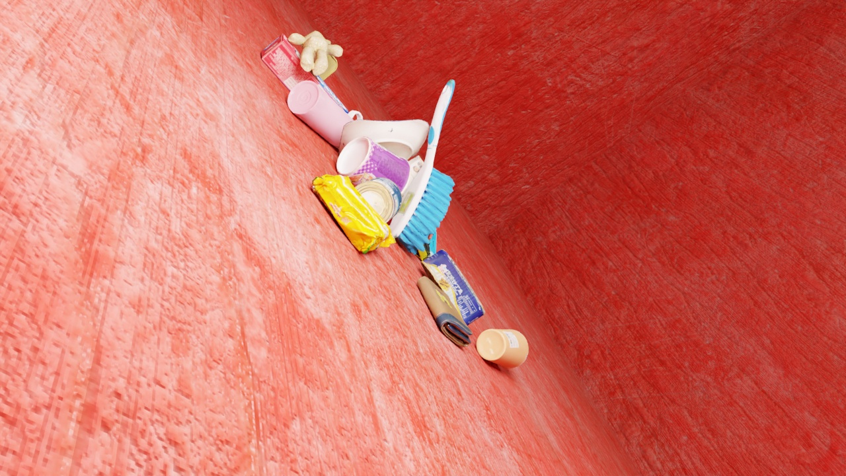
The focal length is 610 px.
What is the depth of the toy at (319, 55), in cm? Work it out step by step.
Opposite edges: (290, 34), (327, 69)
Actual span parallel to the image plane ≈ 9.8 cm
Span in the image = sqrt((327 - 290)^2 + (69 - 34)^2) = 51 px
Distance = focal length * actual span / span in the image = 610 * 9.8 / 51 = 117.2 cm
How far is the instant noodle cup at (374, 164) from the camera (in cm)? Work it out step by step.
Opposite edges: (339, 152), (410, 174)
Actual span parallel to the image plane ≈ 13.2 cm
Span in the image = sqrt((410 - 339)^2 + (174 - 152)^2) = 74 px
Distance = focal length * actual span / span in the image = 610 * 13.2 / 74 = 108.8 cm
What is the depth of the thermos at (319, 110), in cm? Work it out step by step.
Opposite edges: (290, 89), (342, 131)
Actual span parallel to the image plane ≈ 12.6 cm
Span in the image = sqrt((342 - 290)^2 + (131 - 89)^2) = 67 px
Distance = focal length * actual span / span in the image = 610 * 12.6 / 67 = 114.7 cm
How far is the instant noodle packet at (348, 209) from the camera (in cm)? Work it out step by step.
Opposite edges: (325, 174), (379, 247)
Actual span parallel to the image plane ≈ 13.0 cm
Span in the image = sqrt((379 - 325)^2 + (247 - 174)^2) = 91 px
Distance = focal length * actual span / span in the image = 610 * 13.0 / 91 = 87.1 cm
